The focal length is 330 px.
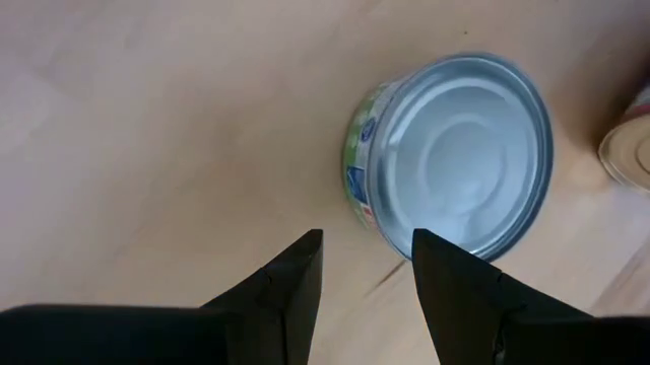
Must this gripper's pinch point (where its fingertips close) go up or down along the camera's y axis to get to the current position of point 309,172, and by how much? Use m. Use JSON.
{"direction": "up", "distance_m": 0.024}

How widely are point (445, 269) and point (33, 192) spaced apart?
13.1 cm

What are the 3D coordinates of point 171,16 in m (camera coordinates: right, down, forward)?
(-0.054, -0.059, 0.113)

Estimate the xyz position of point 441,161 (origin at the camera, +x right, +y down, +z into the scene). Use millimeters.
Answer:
(40, -9, 116)

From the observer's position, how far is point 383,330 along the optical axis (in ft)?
0.544

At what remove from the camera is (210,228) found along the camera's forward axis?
0.424ft

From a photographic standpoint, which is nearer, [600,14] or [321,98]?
[321,98]

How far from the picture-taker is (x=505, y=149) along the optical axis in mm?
125

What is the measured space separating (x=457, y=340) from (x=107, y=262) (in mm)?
119

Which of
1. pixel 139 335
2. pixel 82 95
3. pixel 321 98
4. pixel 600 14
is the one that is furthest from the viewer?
pixel 600 14

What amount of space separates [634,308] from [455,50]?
24.1cm

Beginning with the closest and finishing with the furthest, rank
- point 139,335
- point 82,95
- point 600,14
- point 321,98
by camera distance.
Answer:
point 139,335 < point 82,95 < point 321,98 < point 600,14

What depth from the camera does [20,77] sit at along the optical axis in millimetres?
102

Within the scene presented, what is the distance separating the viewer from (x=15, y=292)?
111 millimetres

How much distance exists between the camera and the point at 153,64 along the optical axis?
11.3 centimetres

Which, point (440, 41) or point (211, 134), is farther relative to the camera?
point (440, 41)

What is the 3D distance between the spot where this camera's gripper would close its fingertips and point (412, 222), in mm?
22

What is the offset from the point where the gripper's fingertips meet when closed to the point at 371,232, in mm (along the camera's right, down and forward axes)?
(10, 3, 44)

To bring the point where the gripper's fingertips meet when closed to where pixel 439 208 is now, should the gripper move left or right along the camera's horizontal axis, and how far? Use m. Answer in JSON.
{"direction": "right", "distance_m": 0.031}

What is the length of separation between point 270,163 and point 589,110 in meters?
0.189

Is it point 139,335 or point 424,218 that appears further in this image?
point 424,218

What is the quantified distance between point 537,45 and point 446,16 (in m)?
0.059

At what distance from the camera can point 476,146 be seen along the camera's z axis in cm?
12.0

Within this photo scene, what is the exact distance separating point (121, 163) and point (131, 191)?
0.010 m

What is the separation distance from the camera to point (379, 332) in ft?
0.542

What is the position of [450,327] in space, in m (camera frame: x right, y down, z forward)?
(0.030, 0.035, 0.079)

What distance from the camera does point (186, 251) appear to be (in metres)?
0.128
